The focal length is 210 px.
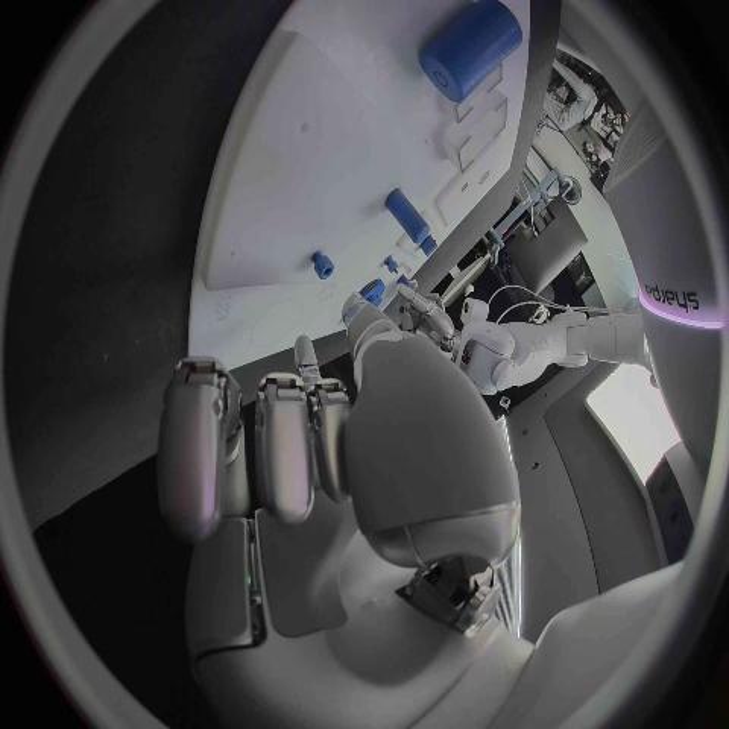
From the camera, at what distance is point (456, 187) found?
197 millimetres

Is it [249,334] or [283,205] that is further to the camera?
[249,334]

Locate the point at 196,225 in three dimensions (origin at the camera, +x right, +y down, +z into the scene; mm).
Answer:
(-86, -59, 78)

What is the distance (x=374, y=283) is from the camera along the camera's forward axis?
28.5cm

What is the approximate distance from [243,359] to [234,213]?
5.91 inches

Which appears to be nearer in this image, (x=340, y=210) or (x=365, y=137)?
(x=365, y=137)

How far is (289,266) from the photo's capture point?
0.424 ft

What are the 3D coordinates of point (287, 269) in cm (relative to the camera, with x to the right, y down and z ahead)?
(-4.9, -5.2, 13.1)

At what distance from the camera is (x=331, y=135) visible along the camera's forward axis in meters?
0.074

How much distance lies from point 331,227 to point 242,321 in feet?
0.314

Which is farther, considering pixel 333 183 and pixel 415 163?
pixel 415 163

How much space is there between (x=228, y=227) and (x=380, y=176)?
10.0 centimetres

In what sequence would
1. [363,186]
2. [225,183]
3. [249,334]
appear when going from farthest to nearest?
[249,334], [363,186], [225,183]

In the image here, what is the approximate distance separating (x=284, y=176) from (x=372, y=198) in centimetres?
7.4

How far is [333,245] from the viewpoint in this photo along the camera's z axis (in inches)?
5.72

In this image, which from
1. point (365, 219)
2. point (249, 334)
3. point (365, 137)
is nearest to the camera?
point (365, 137)

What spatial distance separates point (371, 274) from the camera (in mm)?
265

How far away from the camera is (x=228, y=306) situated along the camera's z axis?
13.0 centimetres

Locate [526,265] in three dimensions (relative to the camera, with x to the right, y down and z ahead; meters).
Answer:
(1.262, -0.602, 1.171)

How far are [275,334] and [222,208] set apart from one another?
5.92 inches

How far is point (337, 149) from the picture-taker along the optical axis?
0.083m

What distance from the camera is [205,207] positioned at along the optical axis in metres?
0.073

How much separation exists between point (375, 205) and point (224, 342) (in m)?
0.155
